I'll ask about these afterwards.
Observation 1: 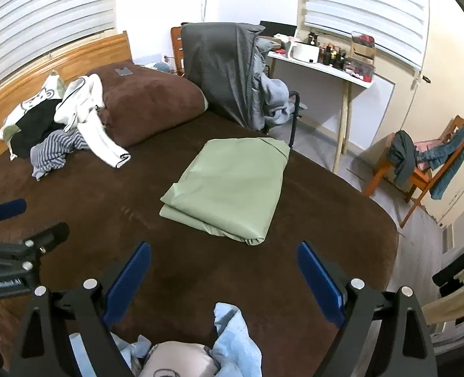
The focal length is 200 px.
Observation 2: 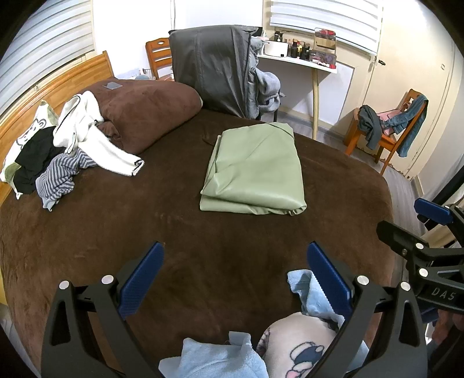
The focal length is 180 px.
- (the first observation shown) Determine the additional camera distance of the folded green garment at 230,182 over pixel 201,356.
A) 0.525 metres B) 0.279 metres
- B) 0.279 metres
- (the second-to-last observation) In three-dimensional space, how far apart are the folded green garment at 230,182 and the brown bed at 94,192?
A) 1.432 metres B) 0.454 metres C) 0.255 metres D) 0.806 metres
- B) 0.454 metres
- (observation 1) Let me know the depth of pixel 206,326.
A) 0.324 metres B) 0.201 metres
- A) 0.324 metres
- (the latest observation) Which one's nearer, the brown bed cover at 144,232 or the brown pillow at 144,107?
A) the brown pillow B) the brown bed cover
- B) the brown bed cover
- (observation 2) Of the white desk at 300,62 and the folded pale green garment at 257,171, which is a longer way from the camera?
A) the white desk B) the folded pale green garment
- A) the white desk
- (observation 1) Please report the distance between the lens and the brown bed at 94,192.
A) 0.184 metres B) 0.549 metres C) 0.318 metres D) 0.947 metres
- B) 0.549 metres
